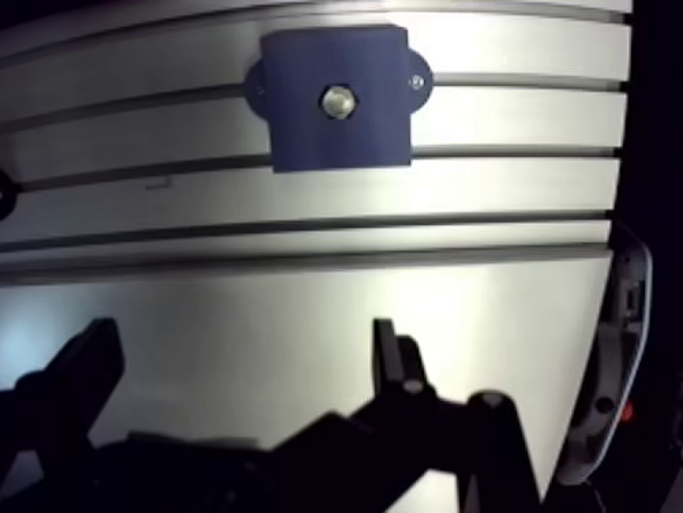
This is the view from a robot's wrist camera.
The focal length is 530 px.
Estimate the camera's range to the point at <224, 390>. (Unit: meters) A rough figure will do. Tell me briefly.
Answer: Roughly 0.43 m.
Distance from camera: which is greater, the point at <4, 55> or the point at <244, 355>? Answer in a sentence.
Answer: The point at <244, 355>, it's more distant.
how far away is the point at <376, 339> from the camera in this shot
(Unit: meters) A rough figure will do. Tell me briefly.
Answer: Approximately 0.15 m.
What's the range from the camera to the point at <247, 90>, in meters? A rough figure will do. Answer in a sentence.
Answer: It's about 0.31 m away.
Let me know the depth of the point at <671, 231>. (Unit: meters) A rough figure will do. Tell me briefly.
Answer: Close to 1.43 m.
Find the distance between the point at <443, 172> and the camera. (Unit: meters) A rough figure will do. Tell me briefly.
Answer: About 0.35 m from the camera.
